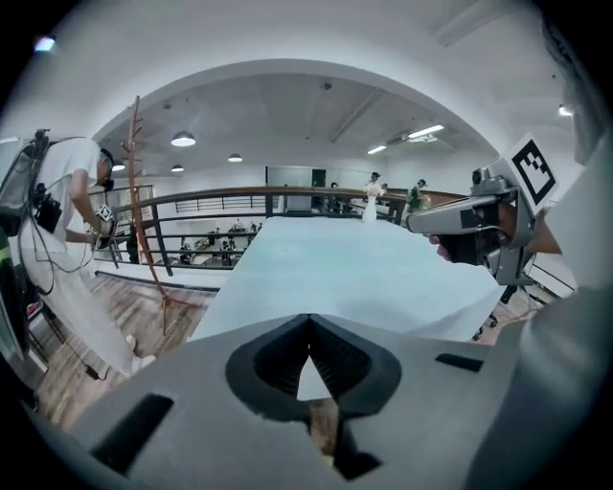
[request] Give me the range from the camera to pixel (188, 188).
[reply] 16.8 feet
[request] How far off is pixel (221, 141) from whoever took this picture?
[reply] 15.1 feet
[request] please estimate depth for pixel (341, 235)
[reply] 2.3 feet
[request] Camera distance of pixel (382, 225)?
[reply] 3.3 feet
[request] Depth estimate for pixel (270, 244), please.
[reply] 1.9 feet
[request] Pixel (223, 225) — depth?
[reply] 18.6 feet
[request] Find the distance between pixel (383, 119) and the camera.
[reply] 10.7 feet
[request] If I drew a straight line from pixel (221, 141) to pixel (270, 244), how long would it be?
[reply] 21.8 feet
